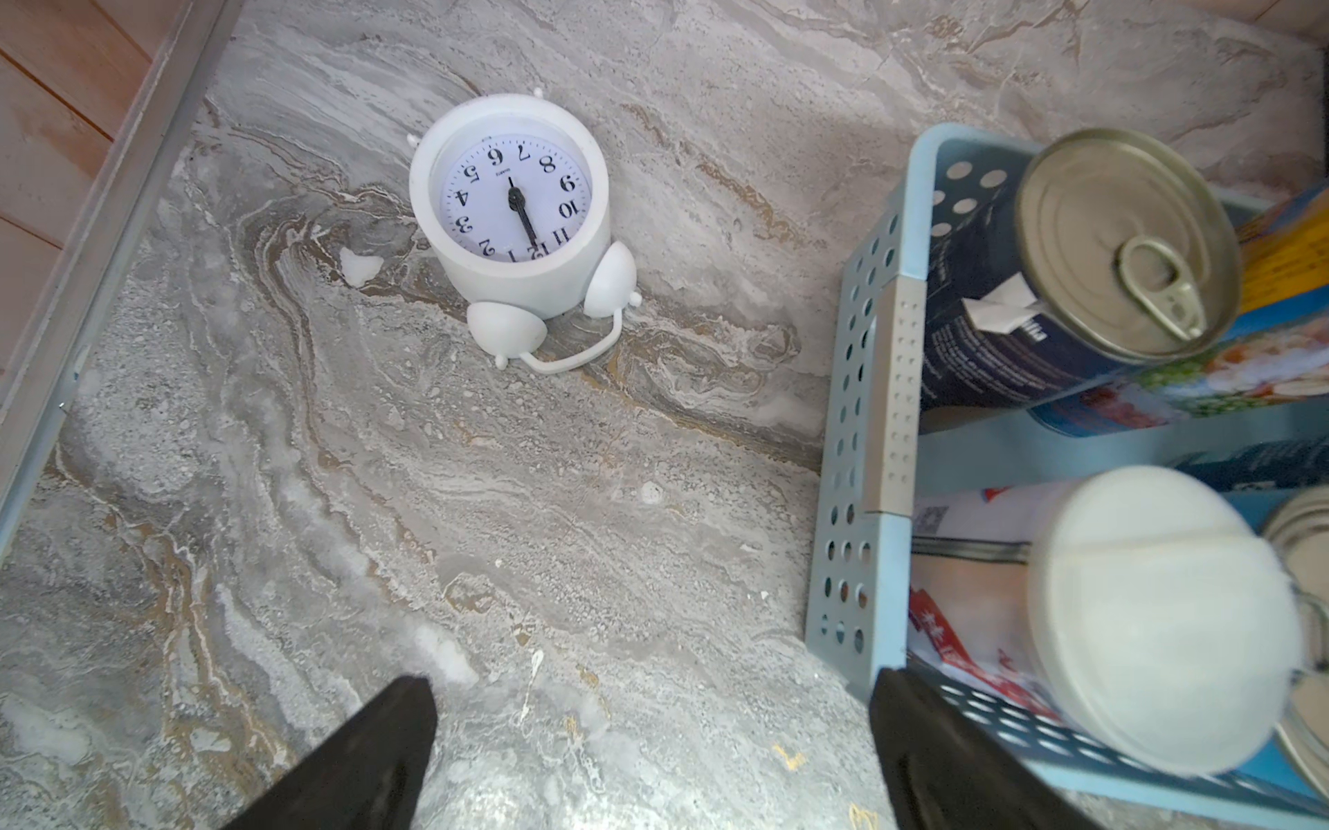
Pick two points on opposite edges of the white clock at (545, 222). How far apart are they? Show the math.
Actual span ≈ 7.7 cm
Edges: (445, 271), (607, 192)
Span in pixels = sqrt((607 - 445)^2 + (271 - 192)^2) = 180 px
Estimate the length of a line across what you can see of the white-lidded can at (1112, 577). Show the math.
Actual span ≈ 6.3 cm
Edges: (1053, 711), (1162, 467)
Span in pixels = sqrt((1162 - 1053)^2 + (711 - 467)^2) = 267 px
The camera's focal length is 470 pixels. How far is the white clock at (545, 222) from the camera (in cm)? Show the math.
Distance from the camera = focal length * actual span / span in pixels = 470 * 7.7 / 180 = 20.1 cm
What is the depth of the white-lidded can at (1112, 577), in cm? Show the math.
Distance from the camera = focal length * actual span / span in pixels = 470 * 6.3 / 267 = 11.1 cm
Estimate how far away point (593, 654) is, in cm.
20.9
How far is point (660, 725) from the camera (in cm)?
20.6
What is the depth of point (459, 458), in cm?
21.9
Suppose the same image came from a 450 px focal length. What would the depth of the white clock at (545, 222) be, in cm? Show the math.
Distance from the camera = focal length * actual span / span in pixels = 450 * 7.7 / 180 = 19.2 cm
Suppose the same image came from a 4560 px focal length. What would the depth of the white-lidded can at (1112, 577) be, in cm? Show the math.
Distance from the camera = focal length * actual span / span in pixels = 4560 * 6.3 / 267 = 107.6 cm
